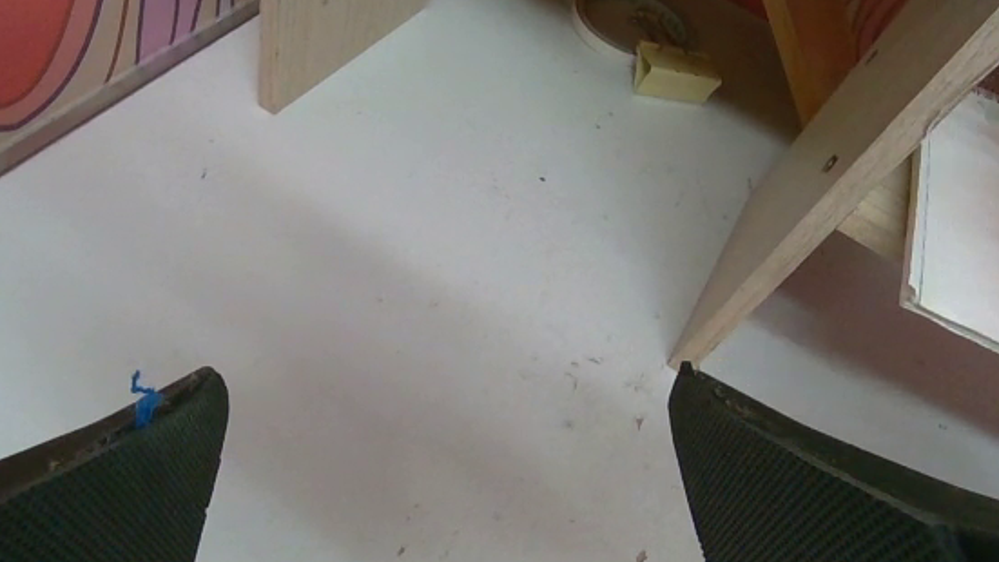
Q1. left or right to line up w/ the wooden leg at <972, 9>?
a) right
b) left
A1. a)

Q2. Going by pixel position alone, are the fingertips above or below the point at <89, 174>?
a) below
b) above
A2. a)

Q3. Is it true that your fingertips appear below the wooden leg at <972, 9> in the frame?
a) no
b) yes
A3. b)

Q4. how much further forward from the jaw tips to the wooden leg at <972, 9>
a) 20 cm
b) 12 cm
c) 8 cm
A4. b)

